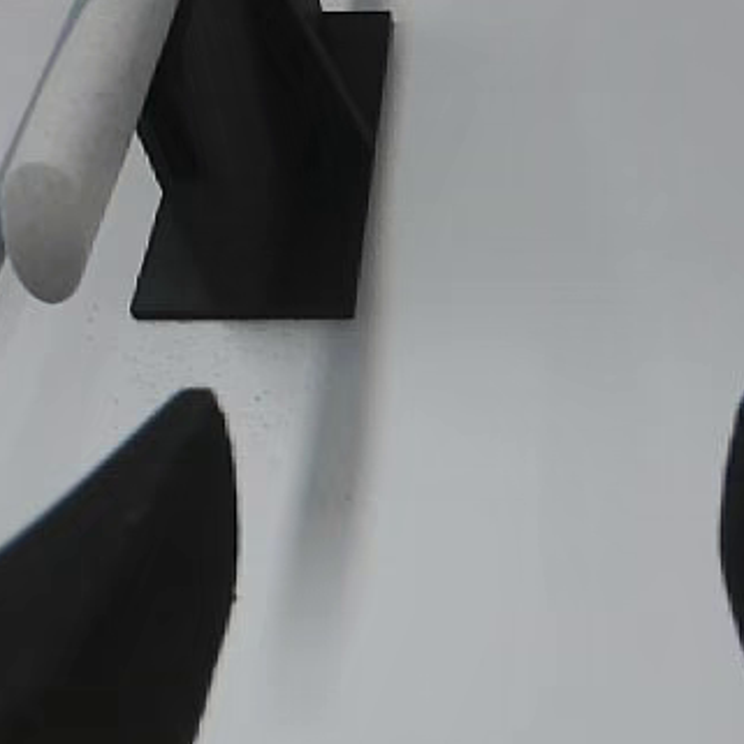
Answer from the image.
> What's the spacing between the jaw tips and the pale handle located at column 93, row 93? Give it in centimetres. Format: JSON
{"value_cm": 17.4}
